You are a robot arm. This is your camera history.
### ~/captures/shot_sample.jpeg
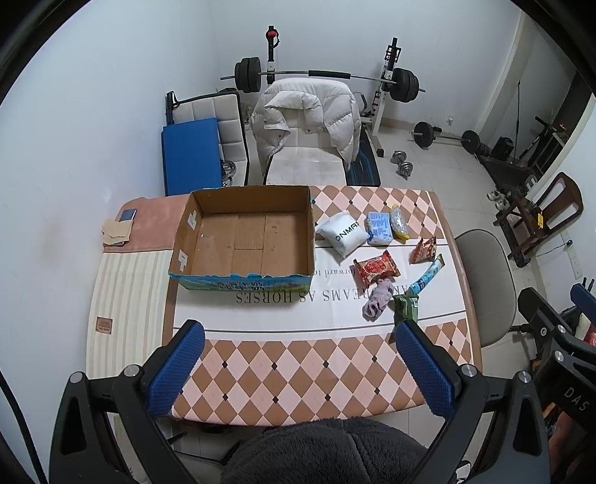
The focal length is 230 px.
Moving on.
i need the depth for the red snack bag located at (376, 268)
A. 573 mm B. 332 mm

A

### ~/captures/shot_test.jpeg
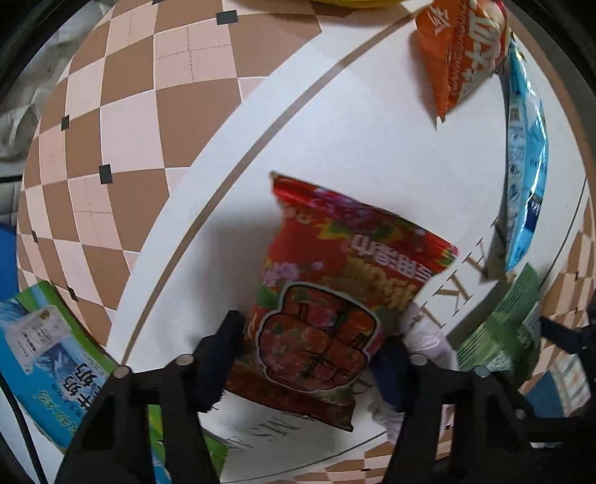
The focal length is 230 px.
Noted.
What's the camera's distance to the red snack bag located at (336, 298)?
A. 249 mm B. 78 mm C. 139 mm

B

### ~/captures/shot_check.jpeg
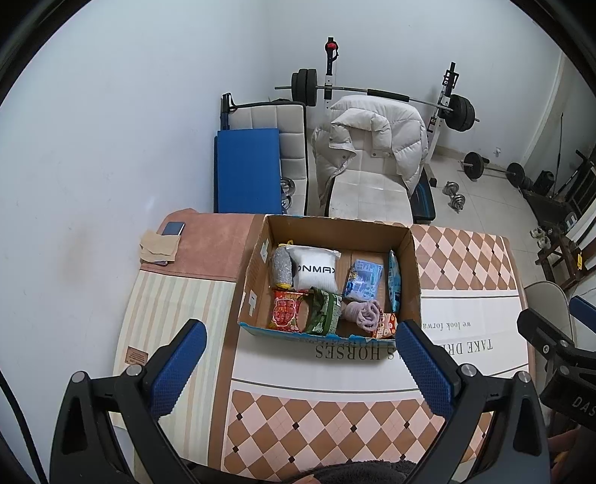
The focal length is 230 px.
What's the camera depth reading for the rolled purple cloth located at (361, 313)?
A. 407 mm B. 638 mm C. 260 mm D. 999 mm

A

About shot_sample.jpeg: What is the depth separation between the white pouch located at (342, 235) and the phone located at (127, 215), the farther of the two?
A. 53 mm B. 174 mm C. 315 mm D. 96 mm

D

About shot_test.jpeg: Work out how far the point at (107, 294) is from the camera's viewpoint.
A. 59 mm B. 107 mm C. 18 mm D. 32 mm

B

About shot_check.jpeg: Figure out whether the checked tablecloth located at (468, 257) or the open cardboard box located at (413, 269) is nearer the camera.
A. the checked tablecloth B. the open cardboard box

B

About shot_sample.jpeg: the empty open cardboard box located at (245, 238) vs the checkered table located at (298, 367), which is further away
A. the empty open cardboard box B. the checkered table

A

